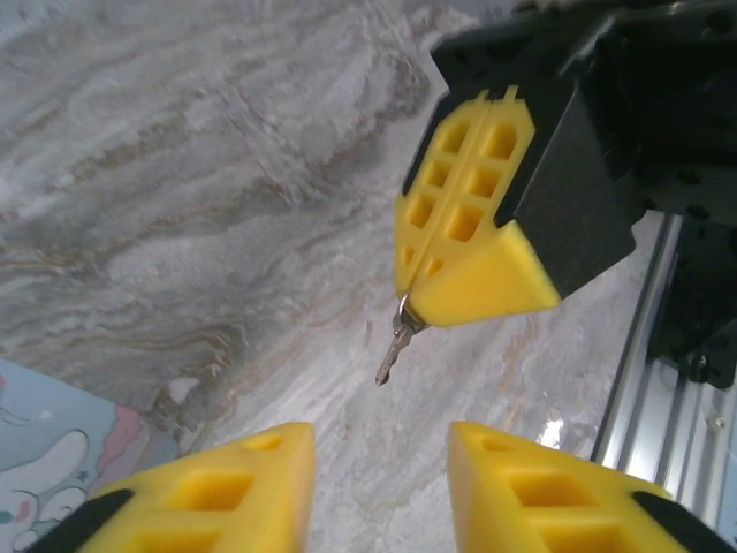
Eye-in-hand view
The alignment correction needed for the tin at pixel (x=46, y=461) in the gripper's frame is 17.7 cm to the left and 11.9 cm down.
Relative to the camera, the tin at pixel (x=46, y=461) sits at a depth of 23.8 cm.
